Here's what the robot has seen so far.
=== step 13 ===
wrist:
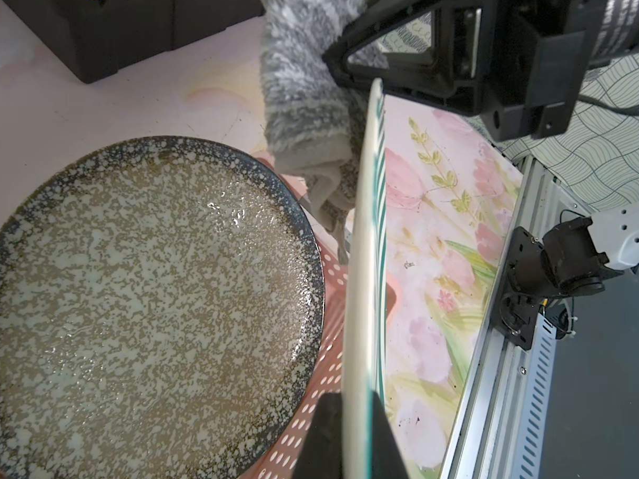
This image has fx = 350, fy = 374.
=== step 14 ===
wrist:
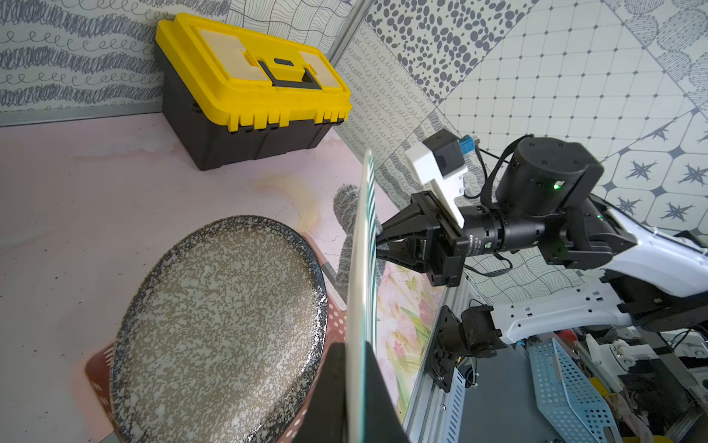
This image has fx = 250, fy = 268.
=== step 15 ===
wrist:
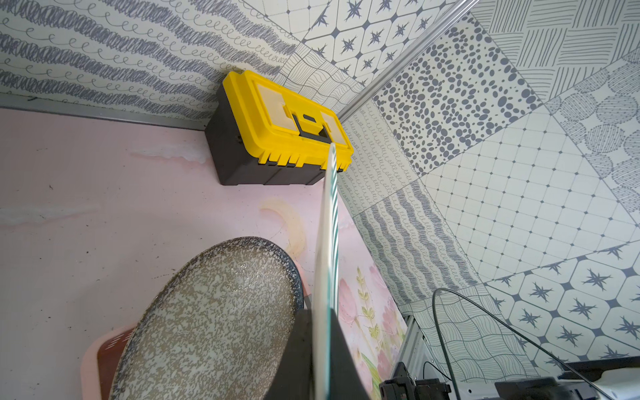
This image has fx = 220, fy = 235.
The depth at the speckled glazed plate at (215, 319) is 28.7 cm.
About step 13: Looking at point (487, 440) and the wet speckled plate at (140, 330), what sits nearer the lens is the wet speckled plate at (140, 330).
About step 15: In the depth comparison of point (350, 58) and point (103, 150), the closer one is point (103, 150).
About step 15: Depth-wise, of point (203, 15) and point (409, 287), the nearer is point (203, 15).
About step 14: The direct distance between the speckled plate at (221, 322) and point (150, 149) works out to 31.9 cm.
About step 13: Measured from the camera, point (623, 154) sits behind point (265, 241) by 25.1 cm.
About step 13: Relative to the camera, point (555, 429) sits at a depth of 46.2 cm.
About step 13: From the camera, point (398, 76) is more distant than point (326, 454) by 8.9 cm.
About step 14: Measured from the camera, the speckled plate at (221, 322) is 29.5 cm away.
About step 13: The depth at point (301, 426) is 33.5 cm.
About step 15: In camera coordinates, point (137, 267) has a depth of 32.0 cm.
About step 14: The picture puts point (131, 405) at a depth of 21.9 cm.
